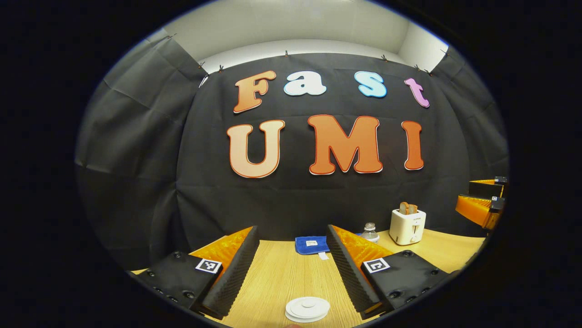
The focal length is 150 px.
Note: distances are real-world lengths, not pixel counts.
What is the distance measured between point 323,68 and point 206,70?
3.184ft

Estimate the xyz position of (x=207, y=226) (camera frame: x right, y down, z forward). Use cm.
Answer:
(-49.1, 39.9, 67.8)

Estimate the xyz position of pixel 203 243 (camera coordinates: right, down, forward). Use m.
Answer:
(-0.540, 0.533, 0.645)

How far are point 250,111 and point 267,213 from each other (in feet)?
2.059

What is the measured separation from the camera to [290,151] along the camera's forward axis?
0.683 metres

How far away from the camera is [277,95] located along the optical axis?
2.352 feet

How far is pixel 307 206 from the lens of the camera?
0.664 m

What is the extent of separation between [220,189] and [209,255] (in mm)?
714

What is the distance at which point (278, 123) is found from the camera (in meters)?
0.696

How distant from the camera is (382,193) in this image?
0.596 m

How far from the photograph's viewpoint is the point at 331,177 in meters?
0.649

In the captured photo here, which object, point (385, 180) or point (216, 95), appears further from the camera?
point (216, 95)

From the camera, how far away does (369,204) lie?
1.989ft

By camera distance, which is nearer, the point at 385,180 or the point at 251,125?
the point at 385,180

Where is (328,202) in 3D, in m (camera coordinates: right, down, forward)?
(0.173, 0.195, 0.647)

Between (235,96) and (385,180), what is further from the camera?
(235,96)

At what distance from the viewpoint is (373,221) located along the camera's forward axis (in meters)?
0.605

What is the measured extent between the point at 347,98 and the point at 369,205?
2.065 ft

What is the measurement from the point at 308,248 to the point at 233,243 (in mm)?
611

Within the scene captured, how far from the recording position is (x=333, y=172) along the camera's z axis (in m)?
0.647

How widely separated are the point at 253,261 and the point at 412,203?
84.5 centimetres
